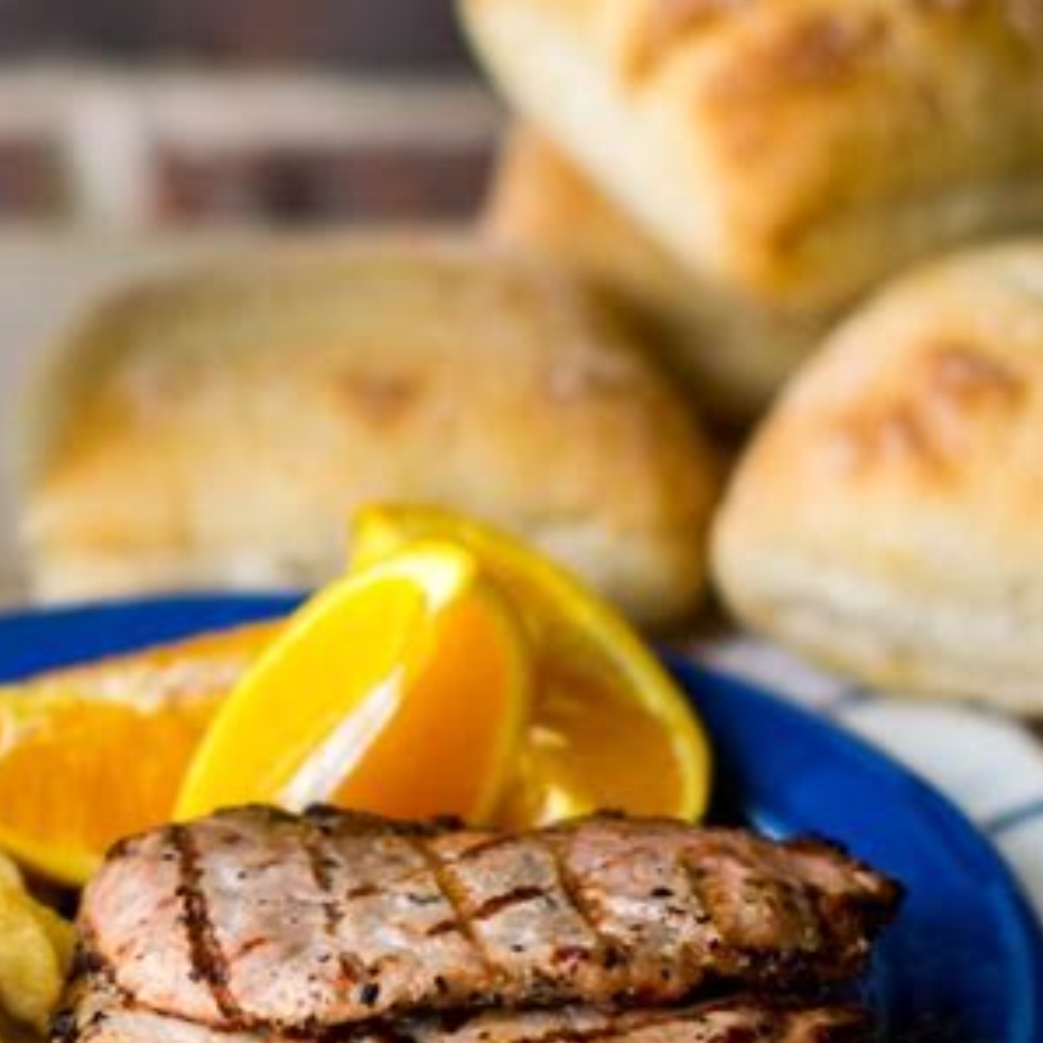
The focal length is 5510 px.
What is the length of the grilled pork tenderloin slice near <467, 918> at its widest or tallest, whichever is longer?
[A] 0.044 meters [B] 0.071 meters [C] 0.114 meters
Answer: C
